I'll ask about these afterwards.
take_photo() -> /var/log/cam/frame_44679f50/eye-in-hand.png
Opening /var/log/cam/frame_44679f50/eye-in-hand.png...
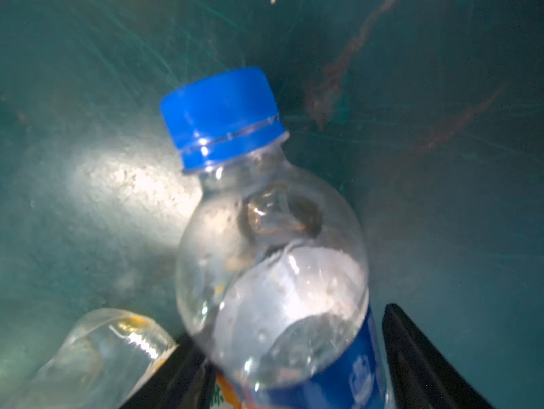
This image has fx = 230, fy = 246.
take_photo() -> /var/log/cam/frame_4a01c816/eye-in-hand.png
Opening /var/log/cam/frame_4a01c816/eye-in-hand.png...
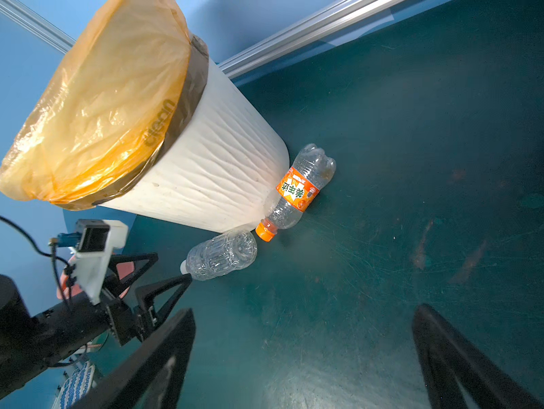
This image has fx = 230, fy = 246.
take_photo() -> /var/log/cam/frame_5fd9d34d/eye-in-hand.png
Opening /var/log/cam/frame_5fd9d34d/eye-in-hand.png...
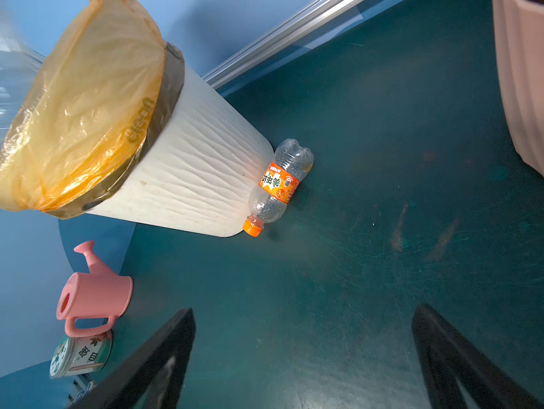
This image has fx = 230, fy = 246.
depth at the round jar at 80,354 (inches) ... 23.3
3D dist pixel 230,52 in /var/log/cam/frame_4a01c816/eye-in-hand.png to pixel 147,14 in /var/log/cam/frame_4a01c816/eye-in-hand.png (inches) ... 14.6
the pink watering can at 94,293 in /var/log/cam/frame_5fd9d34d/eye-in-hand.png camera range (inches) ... 23.4
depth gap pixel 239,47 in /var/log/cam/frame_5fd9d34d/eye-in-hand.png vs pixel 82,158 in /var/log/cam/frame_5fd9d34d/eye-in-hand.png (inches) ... 11.2
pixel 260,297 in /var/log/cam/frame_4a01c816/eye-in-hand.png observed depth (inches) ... 14.9
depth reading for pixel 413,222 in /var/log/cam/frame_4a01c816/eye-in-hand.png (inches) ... 10.6
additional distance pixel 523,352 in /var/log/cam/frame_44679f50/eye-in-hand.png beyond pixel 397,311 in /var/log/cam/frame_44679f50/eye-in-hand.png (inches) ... 1.9
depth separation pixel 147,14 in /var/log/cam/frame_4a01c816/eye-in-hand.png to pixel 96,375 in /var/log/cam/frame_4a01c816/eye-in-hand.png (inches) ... 15.2
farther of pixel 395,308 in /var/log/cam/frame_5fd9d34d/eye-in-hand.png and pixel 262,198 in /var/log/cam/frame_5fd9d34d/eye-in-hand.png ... pixel 262,198 in /var/log/cam/frame_5fd9d34d/eye-in-hand.png
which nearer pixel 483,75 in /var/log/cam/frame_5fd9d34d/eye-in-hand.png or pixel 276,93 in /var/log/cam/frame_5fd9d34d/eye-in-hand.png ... pixel 483,75 in /var/log/cam/frame_5fd9d34d/eye-in-hand.png
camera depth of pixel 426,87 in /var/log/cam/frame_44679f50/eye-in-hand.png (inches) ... 3.1
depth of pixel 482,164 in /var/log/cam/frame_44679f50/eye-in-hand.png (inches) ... 3.5
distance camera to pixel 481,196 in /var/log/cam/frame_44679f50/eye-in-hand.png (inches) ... 3.7
